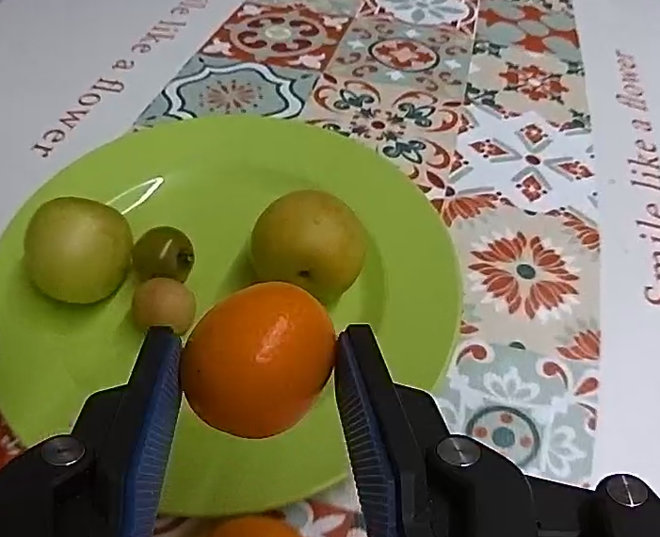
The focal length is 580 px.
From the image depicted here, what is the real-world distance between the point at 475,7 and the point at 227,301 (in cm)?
44.0

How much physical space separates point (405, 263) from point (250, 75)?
0.656ft

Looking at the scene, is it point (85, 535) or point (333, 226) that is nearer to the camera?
point (85, 535)

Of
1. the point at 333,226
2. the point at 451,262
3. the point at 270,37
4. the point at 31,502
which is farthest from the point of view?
the point at 270,37

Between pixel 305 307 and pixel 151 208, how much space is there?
0.647 ft

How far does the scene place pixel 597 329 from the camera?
0.26 m

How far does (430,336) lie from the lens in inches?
9.31

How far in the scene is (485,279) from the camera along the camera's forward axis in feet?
0.92

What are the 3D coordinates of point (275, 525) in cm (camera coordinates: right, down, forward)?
(-1.6, 8.6, 17.9)

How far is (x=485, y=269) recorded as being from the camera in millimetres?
283

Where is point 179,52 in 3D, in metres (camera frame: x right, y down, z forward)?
(-0.112, -0.162, 0.405)

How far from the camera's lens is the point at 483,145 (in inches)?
13.55

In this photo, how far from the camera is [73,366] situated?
0.753 feet

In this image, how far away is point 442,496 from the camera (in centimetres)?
7.9

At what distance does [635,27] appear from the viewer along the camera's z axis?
1.536 ft

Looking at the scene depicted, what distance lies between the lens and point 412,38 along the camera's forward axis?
16.69 inches

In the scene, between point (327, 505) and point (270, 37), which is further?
point (270, 37)

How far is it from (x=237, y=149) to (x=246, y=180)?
2.0cm

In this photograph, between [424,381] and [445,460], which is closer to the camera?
[445,460]

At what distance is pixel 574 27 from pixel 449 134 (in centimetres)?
22.0

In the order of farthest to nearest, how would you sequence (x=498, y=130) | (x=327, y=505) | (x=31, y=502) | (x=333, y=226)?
(x=498, y=130)
(x=333, y=226)
(x=327, y=505)
(x=31, y=502)

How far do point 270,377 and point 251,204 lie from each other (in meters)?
0.20

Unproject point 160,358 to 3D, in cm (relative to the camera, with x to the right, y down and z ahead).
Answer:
(-3.1, 1.7, 10.5)
